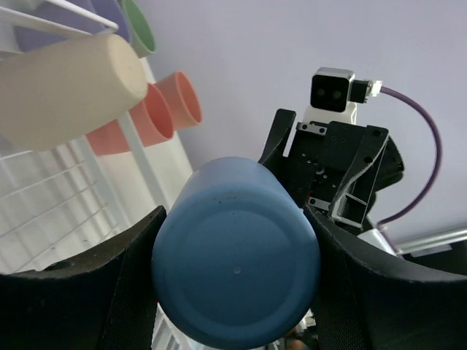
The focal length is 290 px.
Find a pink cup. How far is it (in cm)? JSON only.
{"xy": [176, 87], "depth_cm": 40.3}
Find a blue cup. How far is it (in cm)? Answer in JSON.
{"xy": [236, 262], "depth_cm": 9.6}
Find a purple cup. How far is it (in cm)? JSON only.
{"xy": [30, 39], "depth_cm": 31.0}
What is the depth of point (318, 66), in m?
0.700
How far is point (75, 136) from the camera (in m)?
0.243
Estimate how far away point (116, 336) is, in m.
0.080
